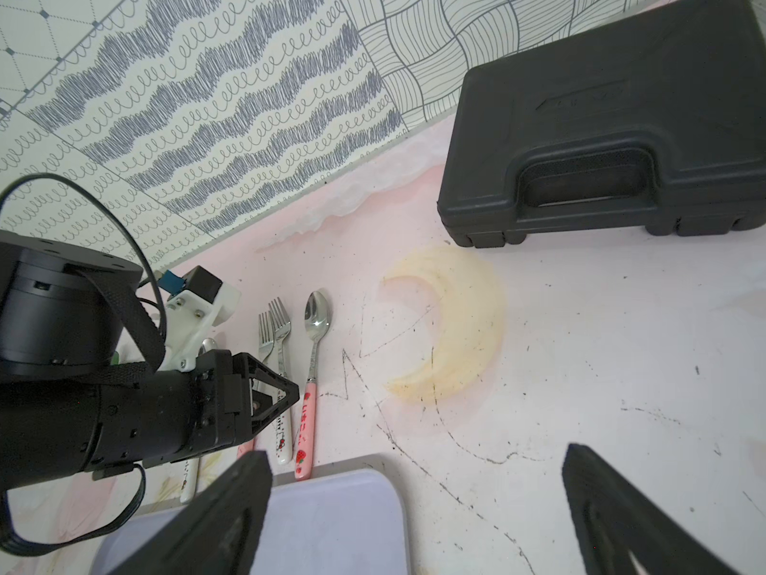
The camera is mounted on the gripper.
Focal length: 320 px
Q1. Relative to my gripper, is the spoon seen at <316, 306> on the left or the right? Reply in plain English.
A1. To reach the spoon seen at <316, 306>, the hand has to go left.

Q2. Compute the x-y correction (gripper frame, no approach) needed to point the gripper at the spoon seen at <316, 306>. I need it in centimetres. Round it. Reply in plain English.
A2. To line the gripper up with the spoon seen at <316, 306> in its own frame, it should move 11 centimetres left and 10 centimetres down.

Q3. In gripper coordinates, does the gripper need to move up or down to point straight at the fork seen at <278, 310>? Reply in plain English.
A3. In the gripper's frame, pointing straight at the fork seen at <278, 310> requires the gripper to move down.

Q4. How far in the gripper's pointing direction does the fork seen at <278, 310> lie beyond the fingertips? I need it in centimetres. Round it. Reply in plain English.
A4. Projected onto the approach axis, the distance from the fingertips to the fork seen at <278, 310> comes to 30 centimetres.

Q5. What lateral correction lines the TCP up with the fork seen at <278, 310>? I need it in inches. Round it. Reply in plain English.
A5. Compared with the fingertips, the fork seen at <278, 310> sits off to the side by 7 inches left.

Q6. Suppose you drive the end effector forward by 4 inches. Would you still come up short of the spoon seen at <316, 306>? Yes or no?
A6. yes

